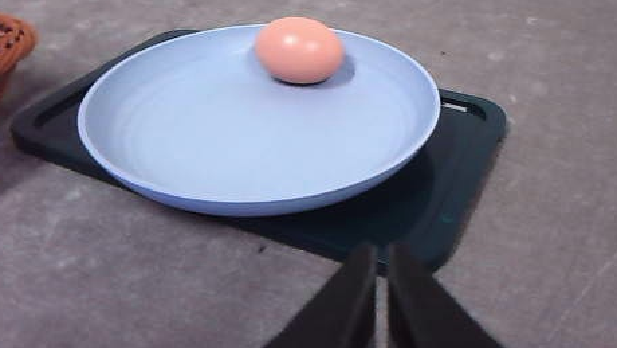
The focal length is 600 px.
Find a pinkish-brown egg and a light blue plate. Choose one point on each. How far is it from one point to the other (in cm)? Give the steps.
Pinkish-brown egg: at (301, 51), depth ≈ 38.4 cm
Light blue plate: at (187, 121), depth ≈ 36.4 cm
Gap in the image plane ≈ 7.9 cm
Depth gap = 38.4 − 36.4 = 2.0 cm
Distance = √(gap in the image plane² + depth gap²) = √(7.9² + 2.0²) = 8.1 cm
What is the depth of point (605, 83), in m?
0.445
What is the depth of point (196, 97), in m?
0.385
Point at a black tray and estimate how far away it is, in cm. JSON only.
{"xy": [419, 208], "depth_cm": 31.1}
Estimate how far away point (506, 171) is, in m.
0.350
